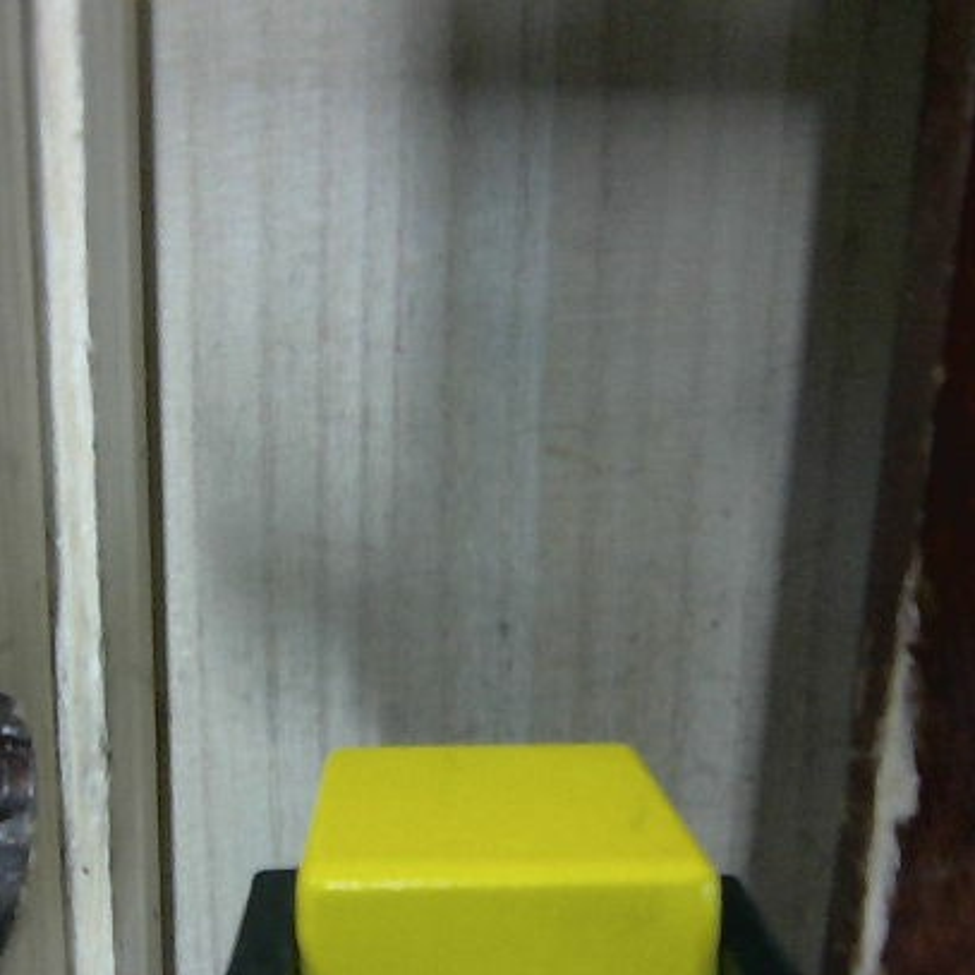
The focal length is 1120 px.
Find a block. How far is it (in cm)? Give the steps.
Pixel: (511, 904)
Opposite edges: (300, 947), (715, 947)
Size in the image = 715 − 300 = 415 px
True size ≈ 5.0 cm
Depth = focal length × true size / size in the image = 1120 × 5.0 / 415 = 13.5 cm
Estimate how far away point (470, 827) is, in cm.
14.6
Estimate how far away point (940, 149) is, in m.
0.134
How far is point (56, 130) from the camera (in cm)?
16.8
